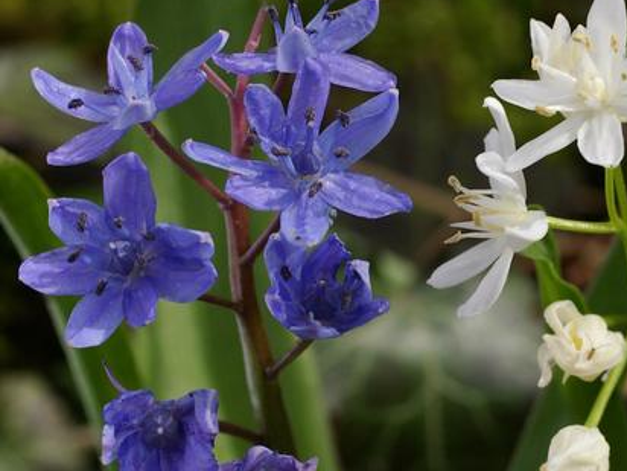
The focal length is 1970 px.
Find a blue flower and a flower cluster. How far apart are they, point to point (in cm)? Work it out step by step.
Blue flower: at (308, 159), depth ≈ 20.6 cm
Flower cluster: at (184, 255), depth ≈ 20.4 cm
Offset in the image plane ≈ 1.6 cm
Depth offset = 20.6 − 20.4 = 0.2 cm
Distance = √(offset in the image plane² + depth offset²) = √(1.6² + 0.2²) = 1.6 cm
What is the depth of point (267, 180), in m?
0.205
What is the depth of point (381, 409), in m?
0.342
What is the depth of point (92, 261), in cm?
20.8
